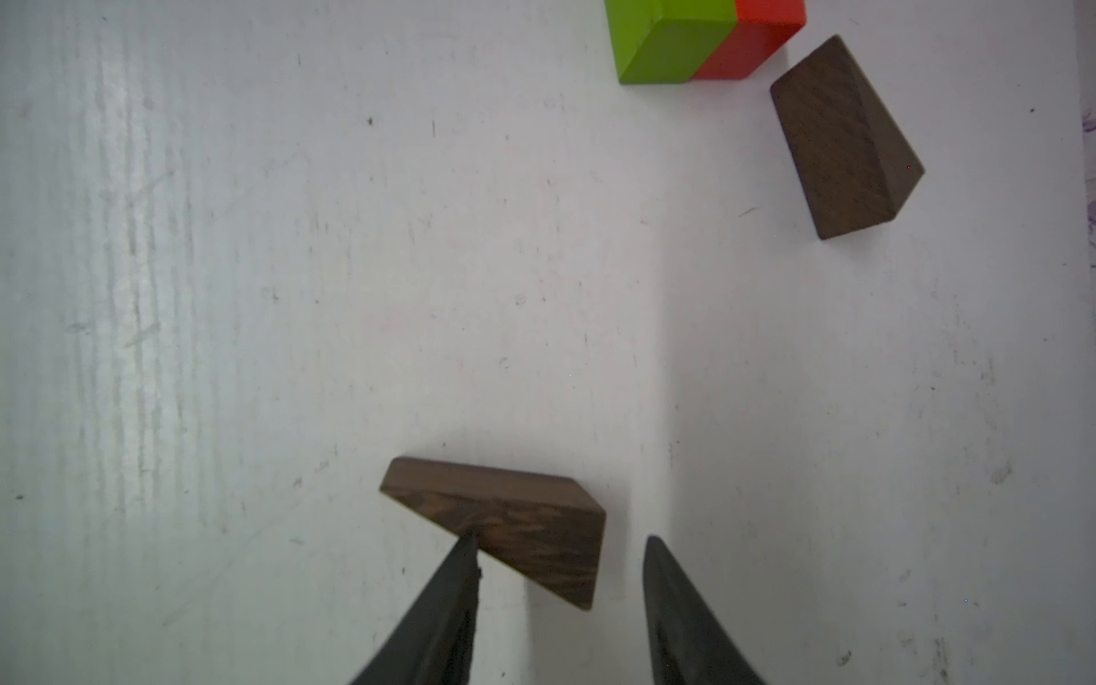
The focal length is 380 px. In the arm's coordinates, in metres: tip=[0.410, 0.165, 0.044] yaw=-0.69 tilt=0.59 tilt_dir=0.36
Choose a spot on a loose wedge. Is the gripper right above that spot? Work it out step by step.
Loose wedge: at (511, 522)
Going straight down, the gripper lands at: (546, 545)
Gap right in the image ≈ -0.009 m
Gap up in the image ≈ 0.007 m
Image right, in the arm's axes = (cos(yaw), sin(yaw)) = (cos(-0.69), sin(-0.69)) = (0.771, -0.637)
Image up, in the arm's axes = (-sin(yaw), cos(yaw)) = (0.637, 0.771)
Move = gap right · image right + gap up · image up = -0.009 · (0.771, -0.637) + 0.007 · (0.637, 0.771) = (-0.002, 0.011) m
Goal = tip + move = (0.410, 0.165) + (-0.002, 0.011) = (0.408, 0.176) m
Length of the move = √((-0.002)² + 0.011²) = 0.011 m
Lined up (within 0.02 m)? 0.011 < 0.02, so yes
